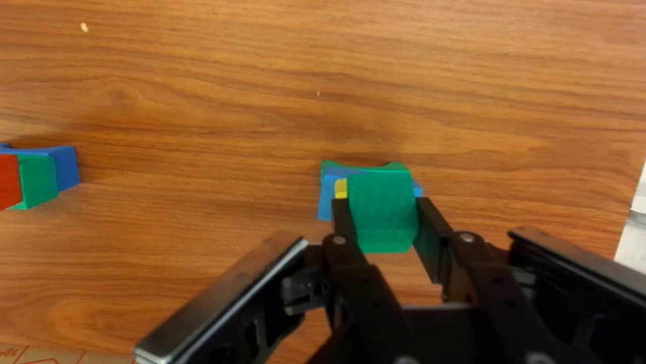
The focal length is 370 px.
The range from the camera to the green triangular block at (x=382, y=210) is 6.3 inches.
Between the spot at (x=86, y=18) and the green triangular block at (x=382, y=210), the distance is 9.5 inches.
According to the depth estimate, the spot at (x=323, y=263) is 4.8 inches from the camera.
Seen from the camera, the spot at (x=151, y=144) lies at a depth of 10.7 inches.
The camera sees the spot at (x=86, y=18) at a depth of 9.9 inches.
